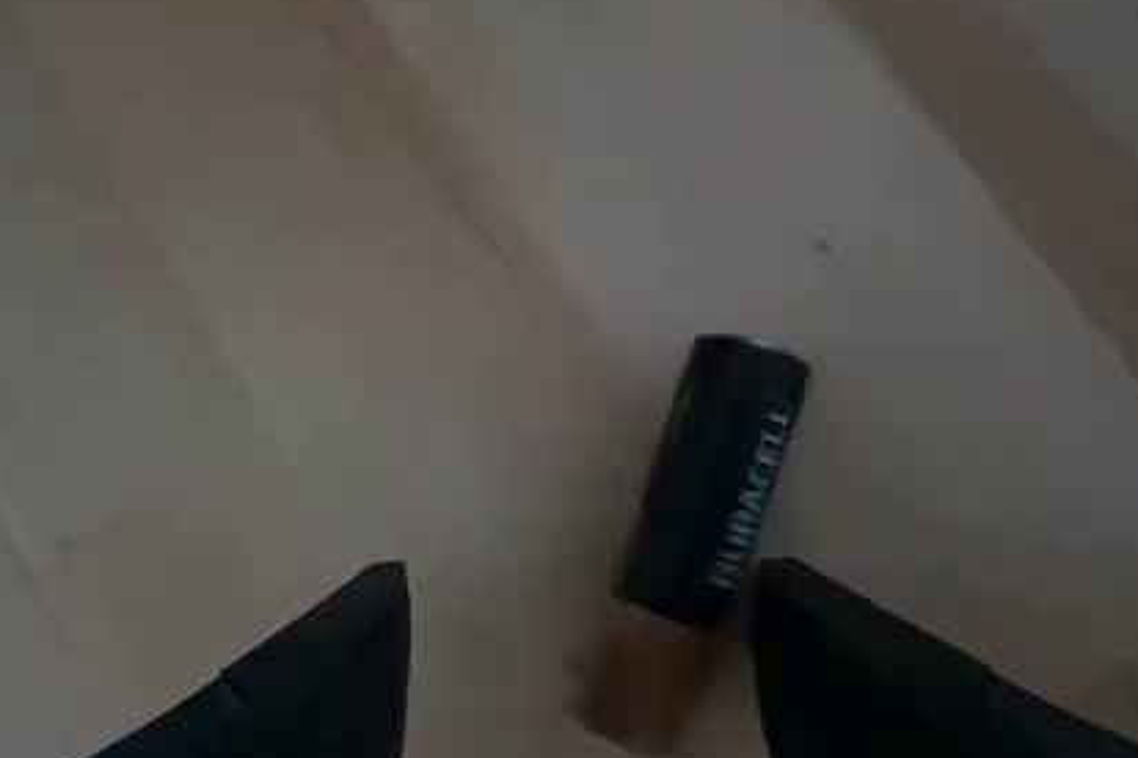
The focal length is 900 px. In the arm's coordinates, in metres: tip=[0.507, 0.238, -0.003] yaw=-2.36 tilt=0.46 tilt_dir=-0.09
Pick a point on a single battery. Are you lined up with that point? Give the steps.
Single battery: pixel (709, 527)
Spot straight below the gripper: (571, 588)
Offset right in the picture: about 0.017 m
Offset up in the picture: about 0.010 m
Picture right, in the arm's axes = (cos(yaw), sin(yaw)) = (cos(-2.36), sin(-2.36)) = (-0.710, -0.704)
Picture up, in the arm's axes = (-sin(yaw), cos(yaw)) = (0.704, -0.710)
Move = offset right * picture right + offset up * picture up = 0.017 * (-0.710, -0.704) + 0.010 * (0.704, -0.710) = (-0.005, -0.019) m
New position = tip + move = (0.507, 0.238) + (-0.005, -0.019) = (0.502, 0.219) m
Distance to move = sqrt((-0.005)^2 + (-0.019)^2) = 0.01965 m
Lined up (within 0.02 m)? 0.01965 < 0.02, so yes
